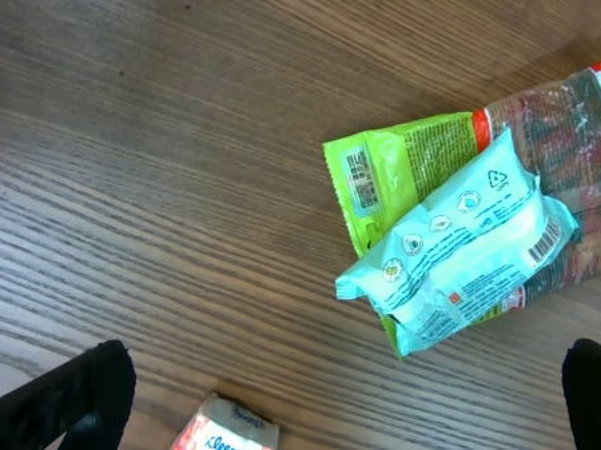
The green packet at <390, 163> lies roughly 15 centimetres from the fingertips.
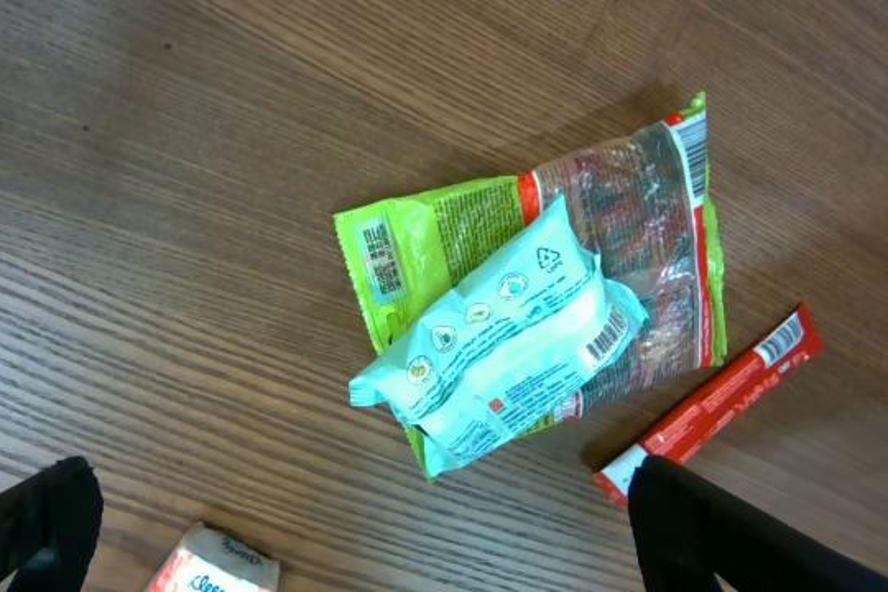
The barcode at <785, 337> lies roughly 31 centimetres from the fingertips.
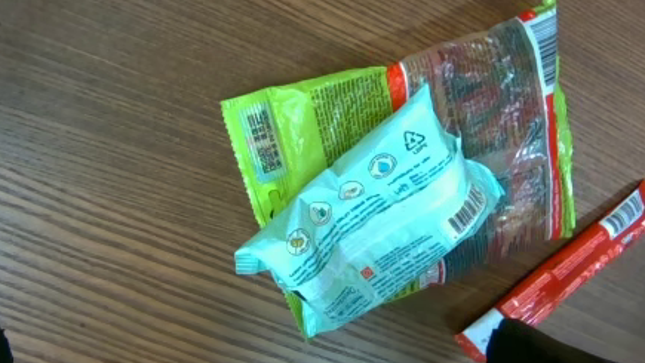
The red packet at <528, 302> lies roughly 26 centimetres from the fingertips.
